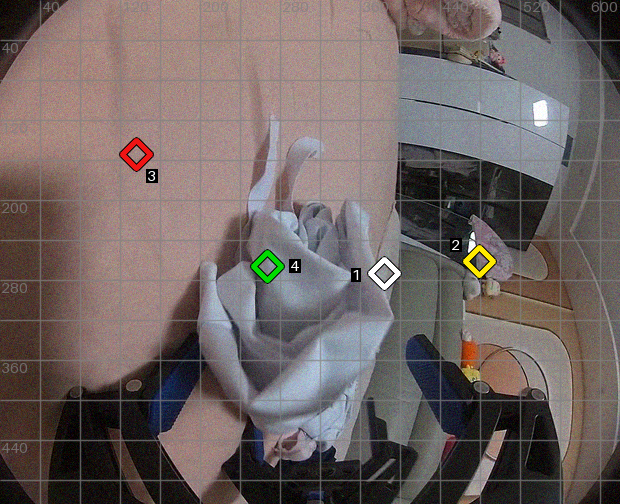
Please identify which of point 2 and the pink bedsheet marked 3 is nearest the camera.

The pink bedsheet marked 3

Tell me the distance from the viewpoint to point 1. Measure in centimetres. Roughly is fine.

98 centimetres

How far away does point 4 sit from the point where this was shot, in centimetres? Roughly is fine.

11 centimetres

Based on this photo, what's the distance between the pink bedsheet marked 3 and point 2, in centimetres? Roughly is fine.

197 centimetres

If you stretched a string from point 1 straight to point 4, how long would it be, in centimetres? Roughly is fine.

94 centimetres

